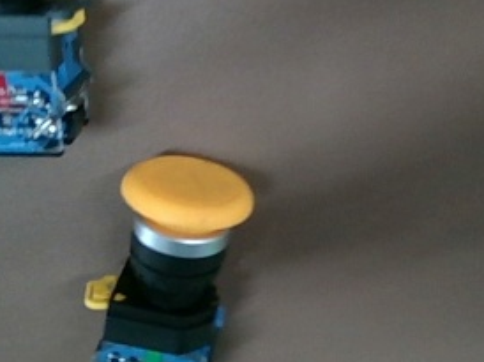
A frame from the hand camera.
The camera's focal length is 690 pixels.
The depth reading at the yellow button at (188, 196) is 7.8 inches.
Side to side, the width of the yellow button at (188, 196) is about 1.5 inches.
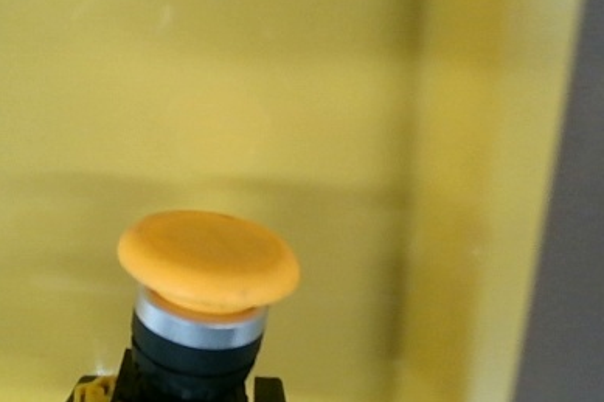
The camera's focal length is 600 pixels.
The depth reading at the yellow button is 4.9 inches.
